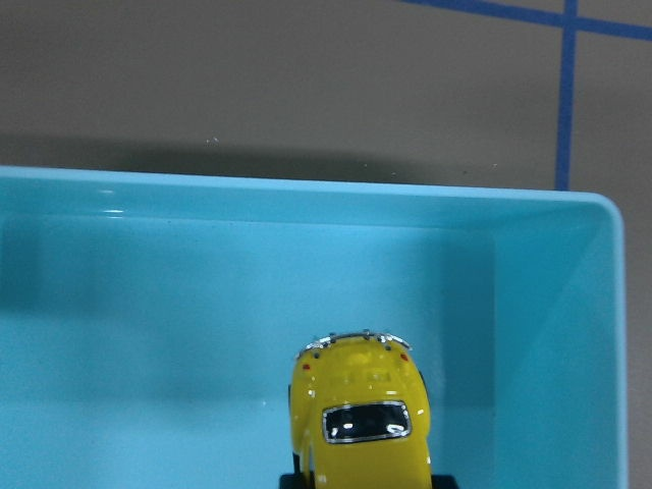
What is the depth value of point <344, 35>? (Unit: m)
0.292 metres
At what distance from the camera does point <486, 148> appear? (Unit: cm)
29.8 centimetres
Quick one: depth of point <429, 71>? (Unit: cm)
29.7 centimetres
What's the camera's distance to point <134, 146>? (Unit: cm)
27.6 centimetres
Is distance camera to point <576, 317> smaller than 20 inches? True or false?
true
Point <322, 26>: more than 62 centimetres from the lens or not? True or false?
false
